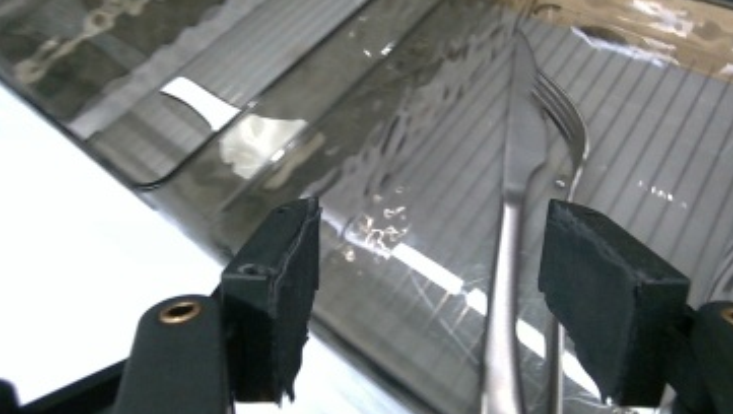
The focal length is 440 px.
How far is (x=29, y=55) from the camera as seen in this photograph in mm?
259

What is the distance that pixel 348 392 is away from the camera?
7.18 inches

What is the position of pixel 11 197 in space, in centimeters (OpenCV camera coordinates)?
(-21.1, -0.6, 27.1)

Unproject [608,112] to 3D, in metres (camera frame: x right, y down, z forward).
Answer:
(0.131, -0.051, 0.231)

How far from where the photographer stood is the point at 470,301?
0.634 ft

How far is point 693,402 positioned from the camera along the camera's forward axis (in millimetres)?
61

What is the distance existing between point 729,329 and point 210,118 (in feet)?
0.866

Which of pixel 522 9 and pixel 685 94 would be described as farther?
pixel 522 9

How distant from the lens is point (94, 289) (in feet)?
0.750

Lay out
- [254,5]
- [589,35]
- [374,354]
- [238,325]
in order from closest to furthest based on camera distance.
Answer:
[238,325], [374,354], [589,35], [254,5]

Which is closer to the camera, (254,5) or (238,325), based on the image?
(238,325)

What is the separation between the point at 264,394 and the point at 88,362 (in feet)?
0.591

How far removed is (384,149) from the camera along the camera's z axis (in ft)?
0.769

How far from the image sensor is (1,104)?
0.319 meters

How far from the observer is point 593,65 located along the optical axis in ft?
0.819

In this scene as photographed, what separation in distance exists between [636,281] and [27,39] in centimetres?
31.6

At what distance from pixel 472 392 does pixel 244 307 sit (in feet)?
0.443
